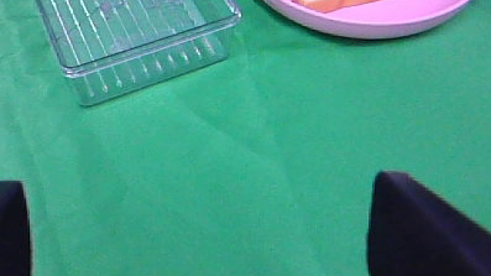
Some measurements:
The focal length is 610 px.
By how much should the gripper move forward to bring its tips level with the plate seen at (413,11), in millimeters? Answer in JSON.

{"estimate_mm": 376}

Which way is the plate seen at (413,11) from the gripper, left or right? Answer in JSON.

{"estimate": "right"}

